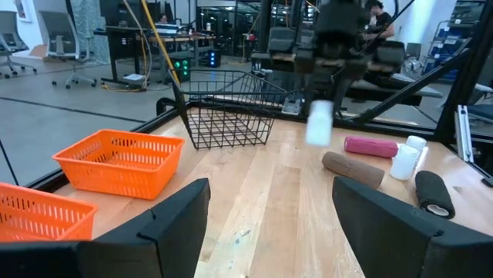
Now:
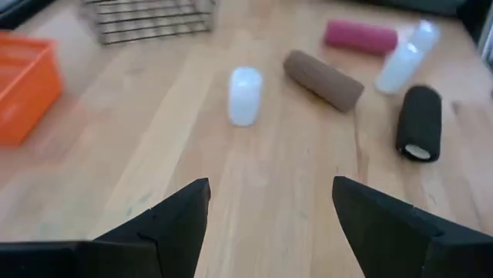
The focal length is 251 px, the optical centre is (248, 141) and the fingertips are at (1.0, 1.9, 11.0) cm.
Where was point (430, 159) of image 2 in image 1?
[449, 216]
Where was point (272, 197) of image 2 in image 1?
[337, 236]
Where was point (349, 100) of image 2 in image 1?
[375, 178]
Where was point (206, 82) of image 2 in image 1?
[269, 170]
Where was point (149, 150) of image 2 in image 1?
[242, 206]
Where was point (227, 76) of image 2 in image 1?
[283, 167]
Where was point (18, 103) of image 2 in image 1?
[162, 173]
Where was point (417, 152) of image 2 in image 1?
[438, 211]
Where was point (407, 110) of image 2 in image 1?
[420, 184]
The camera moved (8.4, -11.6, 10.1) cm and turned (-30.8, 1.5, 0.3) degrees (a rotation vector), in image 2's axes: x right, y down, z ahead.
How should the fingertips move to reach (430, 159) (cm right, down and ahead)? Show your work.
Match in image 1: (449, 216)
Lens distortion: small
Corrected for the turn = (449, 216) rotated by (30.8, -1.5, -0.3) degrees = (436, 77)
Disparity in y = 77 - 159 = -82 px
Pixels from centre = 77 - 141 = -64 px
Depth = (focal length * move down - pixels from centre * move ahead) / disparity = (251 * (-11.6) - (-64) * 10.1) / (-82) = (-2911.6 - (-646.4)) / (-82) = -2265.2 / (-82) = 27.6 cm
Right of the camera: about 20.4 cm
Down from the camera: about 2.0 cm
Offset = (right, down, depth) - fingertips = (20.4, 2.0, 27.6) - (1.0, 1.9, 11.0) = (19.4, 0.1, 16.6) cm
If I closed now, would that point be between the fingertips? no
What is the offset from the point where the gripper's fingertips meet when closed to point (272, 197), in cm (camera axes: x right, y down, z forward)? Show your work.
Match in image 1: (337, 236)
Lens distortion: small
Corrected for the turn = (337, 236) rotated by (30.8, -1.5, -0.3) degrees = (325, 96)
Disparity in y = 96 - 197 = -101 px
Pixels from centre = 96 - 141 = -45 px
Depth = (focal length * move down - pixels from centre * move ahead) / disparity = (251 * (-11.6) - (-45) * 10.1) / (-101) = (-2911.6 - (-454.5)) / (-101) = -2457.1 / (-101) = 24.3 cm
Right of the camera = (x - centre x) * depth / focal length = (272 - 248) * 24.3 / 251 = 2.3 cm
Down from the camera = (y - centre y) * depth / focal length = (197 - 141) * 24.3 / 251 = 5.4 cm
Offset = (right, down, depth) - fingertips = (2.3, 5.4, 24.3) - (1.0, 1.9, 11.0) = (1.3, 3.5, 13.3) cm
If I closed now, would that point be between the fingertips? no
